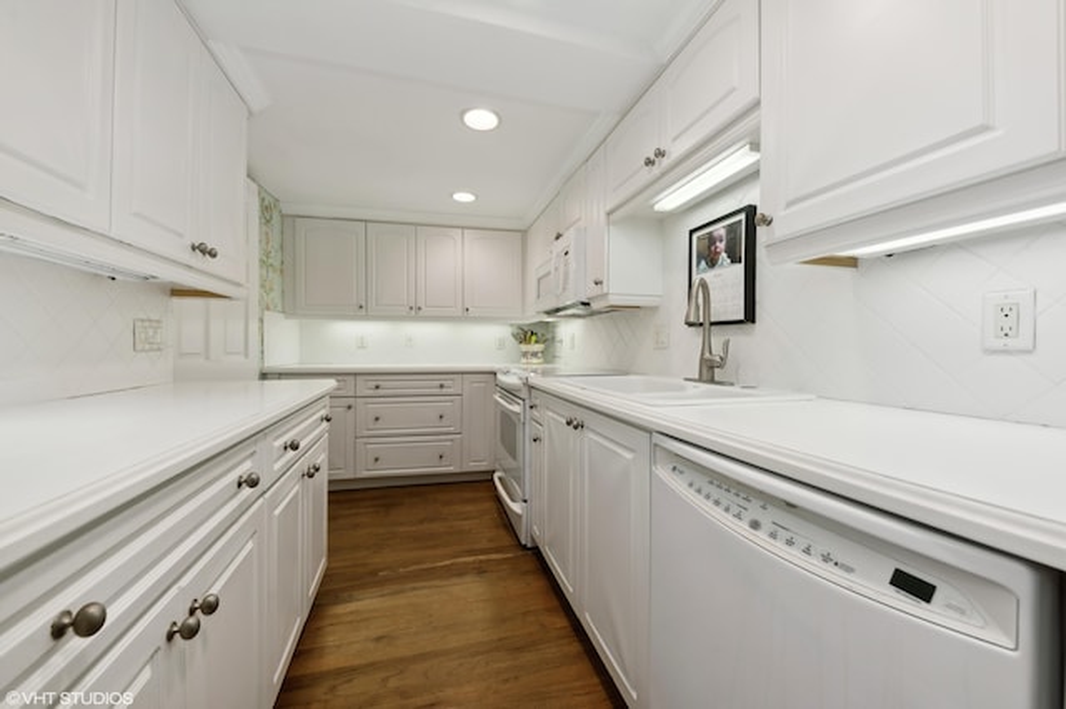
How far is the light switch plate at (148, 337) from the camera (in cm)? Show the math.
Edges: (148, 318), (148, 352)
Physical span ~ 13.5 cm
Span in pixels = 352 - 318 = 34 px
Focal length ~ 410 px
Depth = focal length * physical span / span in pixels = 410 * 13.5 / 34 = 162.8 cm
